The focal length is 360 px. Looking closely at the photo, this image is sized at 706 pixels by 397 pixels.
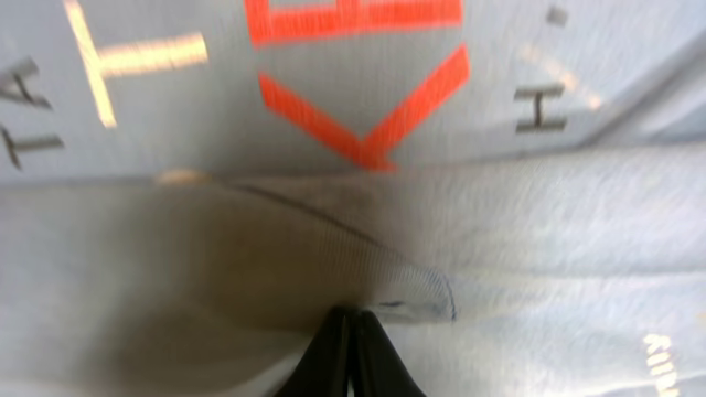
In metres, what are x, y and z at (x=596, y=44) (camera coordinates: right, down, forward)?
(0.064, -0.041, 0.094)

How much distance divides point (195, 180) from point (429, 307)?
0.075 metres

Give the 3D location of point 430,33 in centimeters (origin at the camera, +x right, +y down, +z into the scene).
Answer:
(2.0, -4.3, 9.3)

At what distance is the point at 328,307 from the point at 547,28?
0.096m

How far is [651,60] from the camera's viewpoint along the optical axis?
0.096 meters

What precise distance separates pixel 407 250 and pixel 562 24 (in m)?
0.073

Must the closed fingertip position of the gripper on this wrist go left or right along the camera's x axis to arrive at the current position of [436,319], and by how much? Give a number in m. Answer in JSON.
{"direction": "right", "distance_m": 0.025}

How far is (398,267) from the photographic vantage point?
10.2cm

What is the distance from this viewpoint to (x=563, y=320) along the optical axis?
106 millimetres

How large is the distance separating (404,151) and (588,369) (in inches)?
3.50

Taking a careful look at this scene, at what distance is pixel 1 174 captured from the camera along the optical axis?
3.75 inches

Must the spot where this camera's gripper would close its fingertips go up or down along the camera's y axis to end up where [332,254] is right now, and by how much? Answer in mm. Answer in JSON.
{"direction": "up", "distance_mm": 18}

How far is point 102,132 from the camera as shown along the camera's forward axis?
0.310ft

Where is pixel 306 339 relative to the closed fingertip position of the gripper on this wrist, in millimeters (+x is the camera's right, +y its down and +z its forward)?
(-13, 7, 10)

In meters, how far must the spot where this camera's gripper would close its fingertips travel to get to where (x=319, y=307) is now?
0.013

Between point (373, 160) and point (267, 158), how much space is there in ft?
0.094

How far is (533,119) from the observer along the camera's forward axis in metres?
0.097

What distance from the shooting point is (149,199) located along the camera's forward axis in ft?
0.320

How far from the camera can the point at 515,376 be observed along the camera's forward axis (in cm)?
10.9

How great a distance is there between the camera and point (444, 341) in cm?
10.6

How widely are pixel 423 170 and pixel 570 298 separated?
0.059 meters

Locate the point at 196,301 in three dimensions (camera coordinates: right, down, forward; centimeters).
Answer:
(-4.5, 2.9, 10.2)
